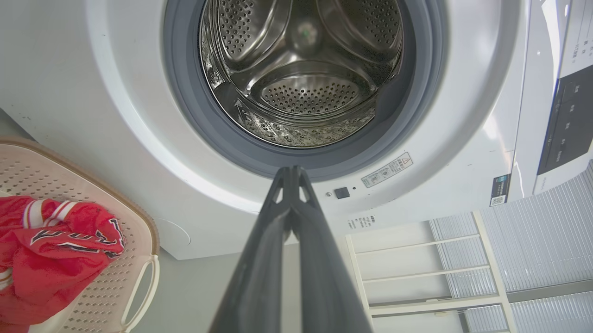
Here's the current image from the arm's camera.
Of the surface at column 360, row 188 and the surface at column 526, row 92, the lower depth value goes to the surface at column 526, row 92.
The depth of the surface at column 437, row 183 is 33.8 cm.
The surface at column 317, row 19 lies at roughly 61.1 cm from the camera.
